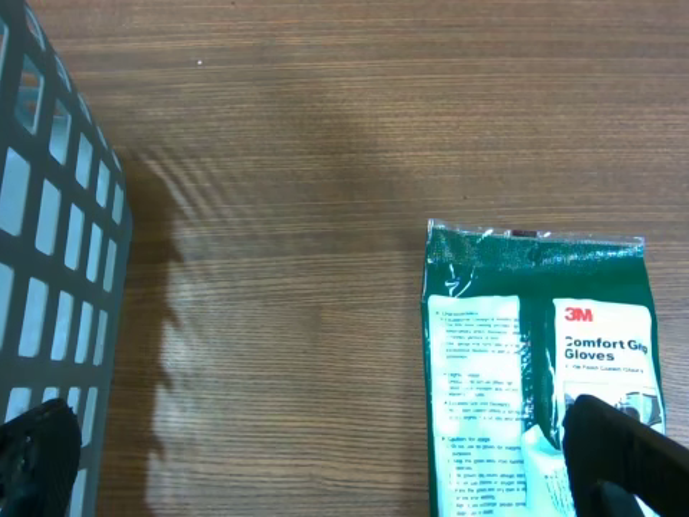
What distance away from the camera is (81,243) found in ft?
0.656

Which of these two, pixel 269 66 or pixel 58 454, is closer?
pixel 58 454

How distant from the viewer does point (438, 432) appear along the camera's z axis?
249mm

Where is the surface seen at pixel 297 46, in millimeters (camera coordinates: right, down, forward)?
(-34, -151, 331)

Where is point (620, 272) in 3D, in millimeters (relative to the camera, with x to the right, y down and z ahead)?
(165, 8, 284)

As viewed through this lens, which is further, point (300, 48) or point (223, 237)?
point (300, 48)

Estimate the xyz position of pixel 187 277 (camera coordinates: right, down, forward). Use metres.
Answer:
(-0.097, 0.012, 0.282)

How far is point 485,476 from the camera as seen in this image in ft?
0.801

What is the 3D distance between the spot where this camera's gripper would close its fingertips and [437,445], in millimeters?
173

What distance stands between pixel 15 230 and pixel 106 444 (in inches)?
6.15

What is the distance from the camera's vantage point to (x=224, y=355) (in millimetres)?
270

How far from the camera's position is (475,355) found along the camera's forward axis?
261 mm

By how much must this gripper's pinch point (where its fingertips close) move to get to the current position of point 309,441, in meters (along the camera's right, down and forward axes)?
(-0.015, 0.068, 0.164)

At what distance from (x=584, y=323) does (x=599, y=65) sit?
0.627 feet

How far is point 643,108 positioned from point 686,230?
89mm

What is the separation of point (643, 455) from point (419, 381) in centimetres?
20.3

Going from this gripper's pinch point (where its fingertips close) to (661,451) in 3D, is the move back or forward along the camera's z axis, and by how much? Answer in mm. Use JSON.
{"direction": "back", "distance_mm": 24}

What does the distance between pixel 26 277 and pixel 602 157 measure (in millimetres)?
331

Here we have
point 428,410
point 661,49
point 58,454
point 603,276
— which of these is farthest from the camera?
point 661,49

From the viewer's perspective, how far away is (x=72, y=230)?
0.190 metres

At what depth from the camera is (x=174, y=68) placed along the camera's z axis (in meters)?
0.323

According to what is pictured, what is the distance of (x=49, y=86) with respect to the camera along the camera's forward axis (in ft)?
0.549

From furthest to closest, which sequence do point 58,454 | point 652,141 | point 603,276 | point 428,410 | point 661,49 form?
1. point 661,49
2. point 652,141
3. point 603,276
4. point 428,410
5. point 58,454

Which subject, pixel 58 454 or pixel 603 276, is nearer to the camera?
pixel 58 454

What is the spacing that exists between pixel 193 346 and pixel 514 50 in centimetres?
29.7

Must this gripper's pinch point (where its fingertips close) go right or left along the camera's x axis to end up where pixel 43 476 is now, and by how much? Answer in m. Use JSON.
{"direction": "left", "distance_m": 0.046}

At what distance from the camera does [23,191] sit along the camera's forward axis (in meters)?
0.156
